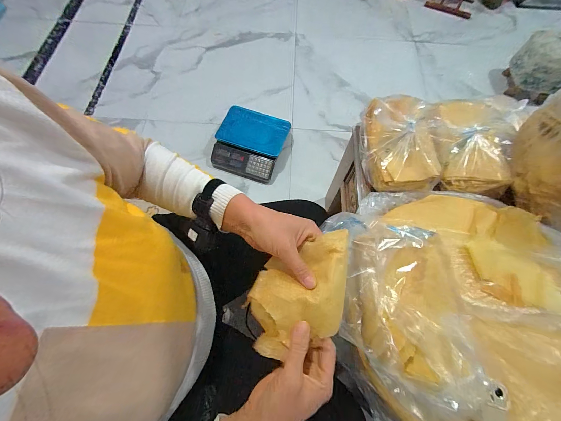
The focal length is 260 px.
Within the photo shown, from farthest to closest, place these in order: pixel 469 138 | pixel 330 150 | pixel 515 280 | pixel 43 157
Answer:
pixel 330 150
pixel 469 138
pixel 515 280
pixel 43 157

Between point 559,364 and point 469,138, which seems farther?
point 469,138

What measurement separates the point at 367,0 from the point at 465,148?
1.865 m

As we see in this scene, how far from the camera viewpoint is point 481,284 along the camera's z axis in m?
0.563

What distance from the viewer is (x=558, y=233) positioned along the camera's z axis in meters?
0.596

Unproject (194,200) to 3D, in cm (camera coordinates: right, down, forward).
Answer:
(-13.9, -1.5, 41.2)

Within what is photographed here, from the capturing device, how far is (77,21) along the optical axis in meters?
1.840

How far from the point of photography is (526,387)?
484mm

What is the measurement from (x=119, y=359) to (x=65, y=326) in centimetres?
6.5

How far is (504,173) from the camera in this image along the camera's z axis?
2.116 ft

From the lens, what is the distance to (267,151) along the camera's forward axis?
1231mm

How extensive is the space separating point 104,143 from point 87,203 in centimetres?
12.0

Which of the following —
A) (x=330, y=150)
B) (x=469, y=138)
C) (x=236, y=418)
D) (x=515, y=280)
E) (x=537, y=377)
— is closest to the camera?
(x=236, y=418)

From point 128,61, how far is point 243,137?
1.037 meters

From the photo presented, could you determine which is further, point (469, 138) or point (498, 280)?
point (469, 138)

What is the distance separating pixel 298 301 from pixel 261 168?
973 millimetres

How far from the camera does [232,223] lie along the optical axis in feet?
1.292

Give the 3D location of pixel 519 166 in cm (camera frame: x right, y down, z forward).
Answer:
(63.0, -11.6, 67.6)

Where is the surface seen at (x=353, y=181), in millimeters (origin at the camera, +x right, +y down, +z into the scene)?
(236, -96, 835)

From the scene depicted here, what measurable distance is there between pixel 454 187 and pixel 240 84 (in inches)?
55.01

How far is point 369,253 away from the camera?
509 millimetres

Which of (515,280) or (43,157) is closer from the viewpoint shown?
(43,157)

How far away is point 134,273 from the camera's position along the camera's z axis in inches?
11.91
